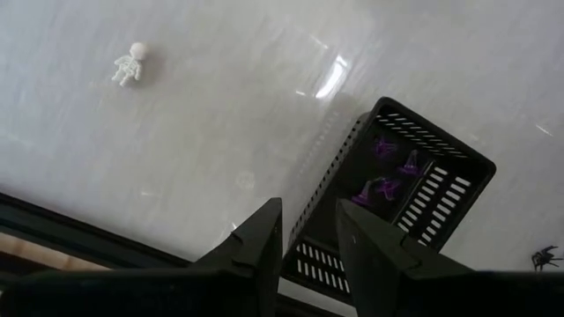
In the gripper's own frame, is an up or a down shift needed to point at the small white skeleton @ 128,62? up
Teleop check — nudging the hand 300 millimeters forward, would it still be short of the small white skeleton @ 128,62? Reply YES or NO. NO
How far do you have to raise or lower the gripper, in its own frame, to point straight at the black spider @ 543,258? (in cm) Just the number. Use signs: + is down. 15.0
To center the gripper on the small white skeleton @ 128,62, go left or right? left
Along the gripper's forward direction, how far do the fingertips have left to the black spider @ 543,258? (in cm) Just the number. 15.9
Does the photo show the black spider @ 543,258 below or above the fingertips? below
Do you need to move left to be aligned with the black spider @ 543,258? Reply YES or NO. NO
